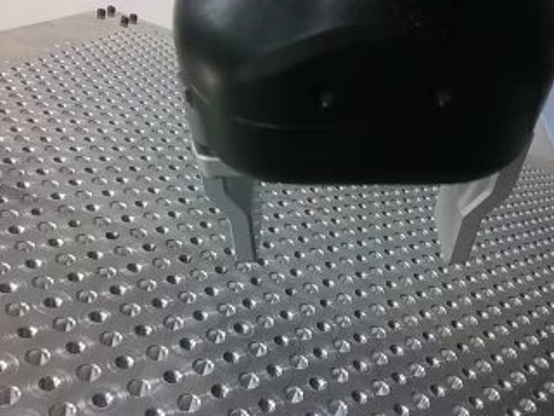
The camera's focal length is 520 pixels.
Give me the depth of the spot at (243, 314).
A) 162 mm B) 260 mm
B) 260 mm

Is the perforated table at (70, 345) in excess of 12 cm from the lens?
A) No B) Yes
B) Yes

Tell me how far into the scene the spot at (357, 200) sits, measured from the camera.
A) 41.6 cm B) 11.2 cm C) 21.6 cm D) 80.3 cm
A) 41.6 cm

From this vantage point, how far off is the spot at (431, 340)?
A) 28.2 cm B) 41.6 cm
A) 28.2 cm

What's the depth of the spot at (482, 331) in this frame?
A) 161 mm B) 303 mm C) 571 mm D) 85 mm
B) 303 mm

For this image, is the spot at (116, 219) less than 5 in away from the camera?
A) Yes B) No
B) No

